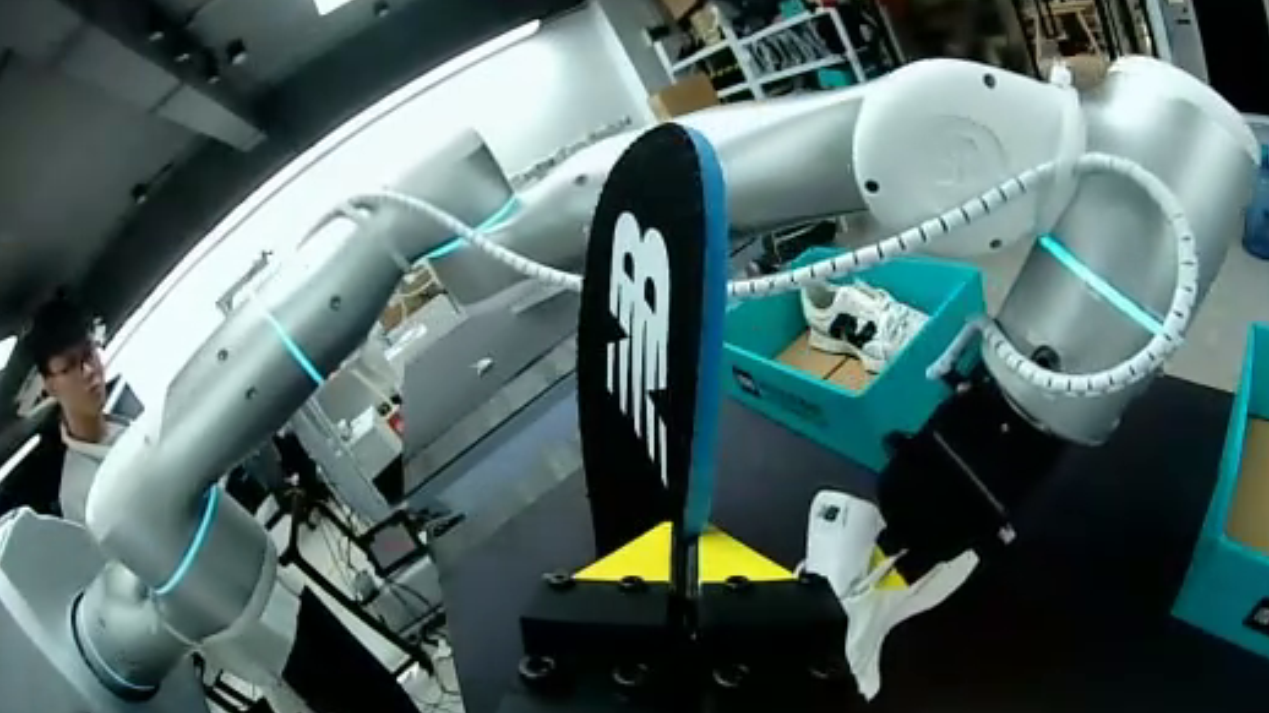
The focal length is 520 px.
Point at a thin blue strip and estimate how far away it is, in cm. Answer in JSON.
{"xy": [1059, 253], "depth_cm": 19.5}
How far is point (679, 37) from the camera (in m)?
4.64
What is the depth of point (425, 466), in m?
1.28
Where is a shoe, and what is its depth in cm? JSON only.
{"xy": [863, 322], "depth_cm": 78.4}
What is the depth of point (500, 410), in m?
1.36
